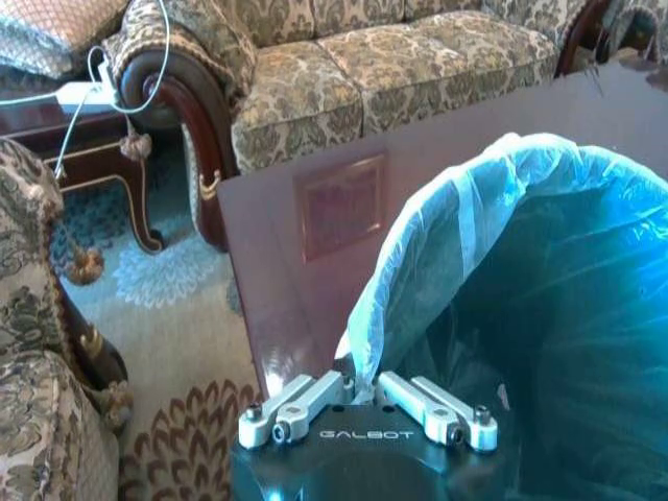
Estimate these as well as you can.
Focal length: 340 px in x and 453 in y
From the camera, the surface at [210, 330] is more distant than the surface at [370, 216] by 42 centimeters.
The estimated depth of the surface at [100, 52] from the camera is 114 centimeters.
The surface at [209, 92] has a depth from the camera of 115 centimeters.
The z-distance from the camera to the surface at [101, 133] is 113 centimeters.
